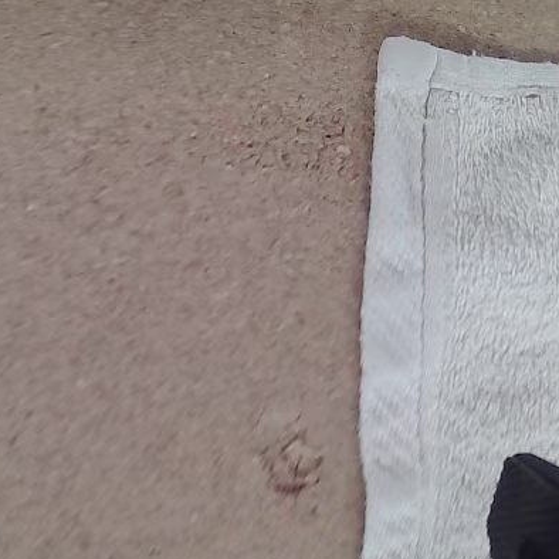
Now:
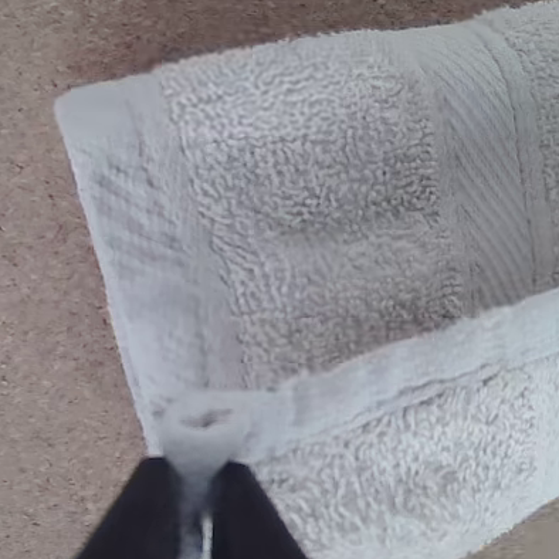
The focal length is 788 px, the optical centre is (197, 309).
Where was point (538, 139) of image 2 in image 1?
out of view
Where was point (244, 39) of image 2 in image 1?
hidden
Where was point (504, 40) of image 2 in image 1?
out of view
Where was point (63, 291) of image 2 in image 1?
out of view
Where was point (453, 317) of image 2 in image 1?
out of view
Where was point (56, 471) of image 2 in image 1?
out of view
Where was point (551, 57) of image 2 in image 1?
out of view
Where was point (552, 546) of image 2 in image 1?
out of view
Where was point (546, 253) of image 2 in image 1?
out of view
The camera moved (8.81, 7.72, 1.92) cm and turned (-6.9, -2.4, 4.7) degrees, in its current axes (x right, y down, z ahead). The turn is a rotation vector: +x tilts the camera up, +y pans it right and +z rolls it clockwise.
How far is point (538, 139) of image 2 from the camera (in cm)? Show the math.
In image 1: out of view, so can't triangulate
Estimated depth ≈ 14.2 cm
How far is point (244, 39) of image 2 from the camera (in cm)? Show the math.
In image 1: hidden, so can't triangulate
Estimated depth ≈ 15.8 cm
